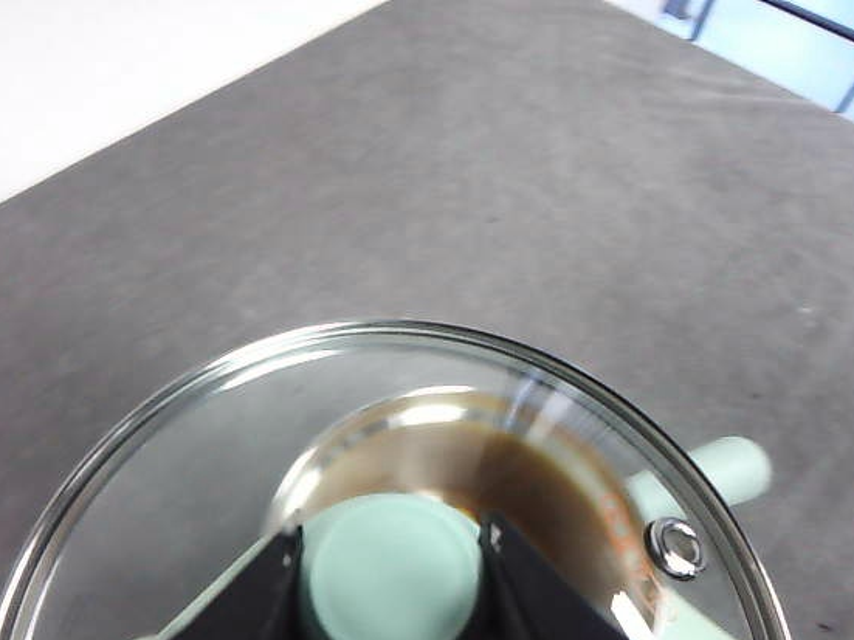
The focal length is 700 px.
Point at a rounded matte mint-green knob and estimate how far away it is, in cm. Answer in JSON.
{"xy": [389, 584], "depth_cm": 10.2}
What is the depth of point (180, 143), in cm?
61.0
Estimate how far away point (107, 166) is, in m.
0.59
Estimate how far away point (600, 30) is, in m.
0.76
